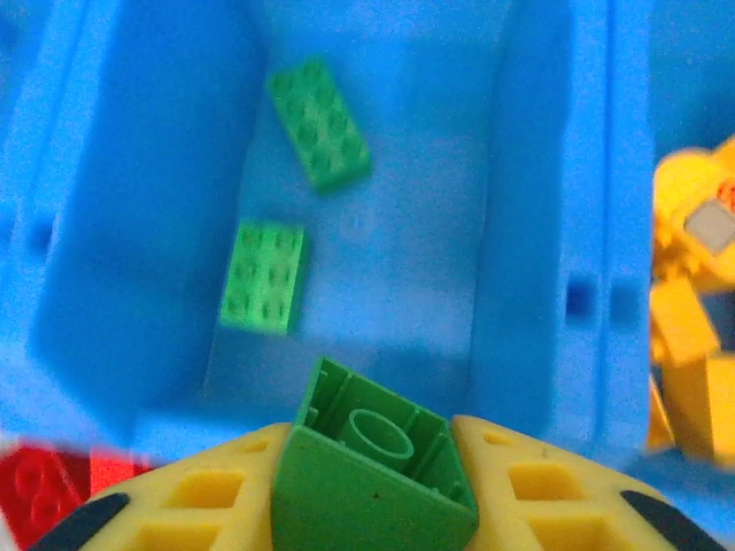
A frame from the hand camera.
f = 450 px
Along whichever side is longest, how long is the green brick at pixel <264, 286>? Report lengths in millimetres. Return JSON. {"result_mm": 50}
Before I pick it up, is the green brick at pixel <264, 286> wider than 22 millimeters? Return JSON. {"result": true}
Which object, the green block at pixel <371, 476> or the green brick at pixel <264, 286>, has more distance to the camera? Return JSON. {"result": "green brick"}
